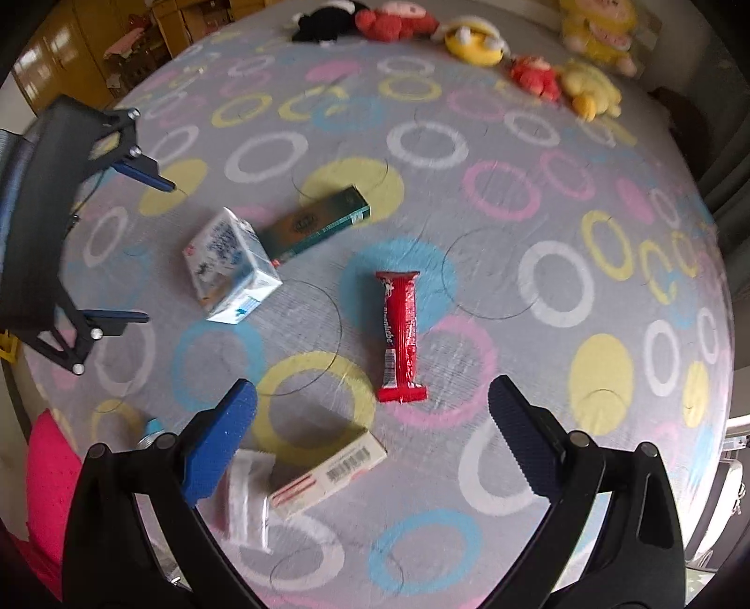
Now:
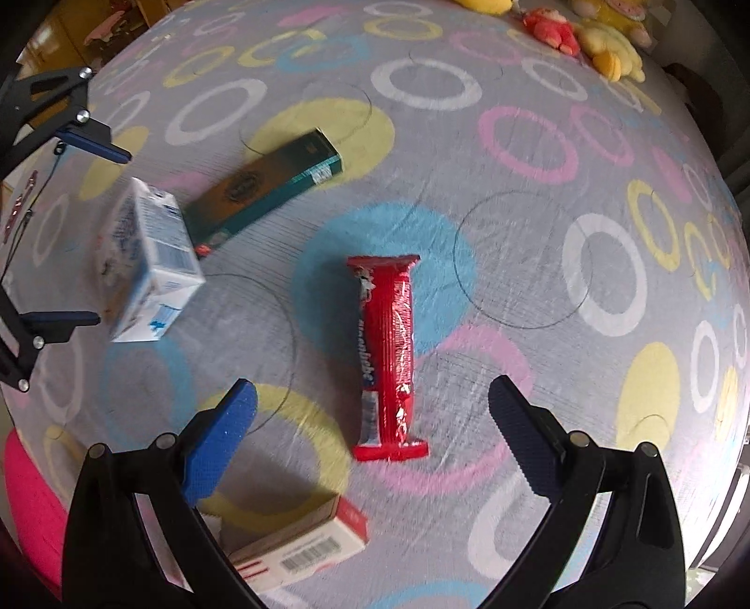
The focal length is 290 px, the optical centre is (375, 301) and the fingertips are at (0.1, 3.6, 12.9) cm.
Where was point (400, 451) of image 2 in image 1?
[408, 393]
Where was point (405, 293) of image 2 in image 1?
[411, 292]
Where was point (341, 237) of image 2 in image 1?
[370, 259]
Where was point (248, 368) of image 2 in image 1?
[309, 341]
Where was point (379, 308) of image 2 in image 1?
[396, 304]
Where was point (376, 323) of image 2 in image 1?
[395, 310]
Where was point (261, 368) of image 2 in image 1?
[317, 340]
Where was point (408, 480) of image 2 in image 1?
[414, 417]
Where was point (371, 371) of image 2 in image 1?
[391, 337]
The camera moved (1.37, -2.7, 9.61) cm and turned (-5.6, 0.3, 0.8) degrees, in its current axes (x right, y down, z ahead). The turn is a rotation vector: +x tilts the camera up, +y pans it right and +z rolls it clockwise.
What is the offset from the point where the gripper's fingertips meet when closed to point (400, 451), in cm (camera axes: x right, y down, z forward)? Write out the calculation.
Match in image 1: (408, 393)
Lens distortion: too large to triangulate
Estimated depth: about 13.5 cm
Right of the camera: about 1.3 cm
Down from the camera: about 7.8 cm
From the fingertips = (right, down, depth) - fingertips = (1.3, 7.8, 13.5) - (0.1, 3.6, 12.9) = (1.2, 4.2, 0.6) cm
Between the fingers? no
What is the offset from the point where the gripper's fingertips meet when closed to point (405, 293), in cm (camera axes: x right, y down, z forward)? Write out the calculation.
Match in image 1: (411, 292)
Lens distortion: small
Corrected for the turn = (411, 292) rotated by (5.6, -0.3, -0.8) degrees = (409, 263)
Parallax in y = 263 - 293 = -30 px
Pixels from centre = 263 - 301 = -38 px
Depth = (focal length * move down - pixels from centre * move ahead) / parallax = (290 * (-2.7) - (-38) * 9.61) / (-30) = (-783 - (-365.18)) / (-30) = -417.82 / (-30) = 13.9 cm
Right of the camera = (x - centre x) * depth / focal length = (405 - 375) * 13.9 / 290 = 1.4 cm
Down from the camera = (y - centre y) * depth / focal length = (293 - 301) * 13.9 / 290 = -0.4 cm
From the fingertips = (right, down, depth) - fingertips = (1.4, -0.4, 13.9) - (0.1, 3.6, 12.9) = (1.3, -4.0, 1.0) cm
Between the fingers? no
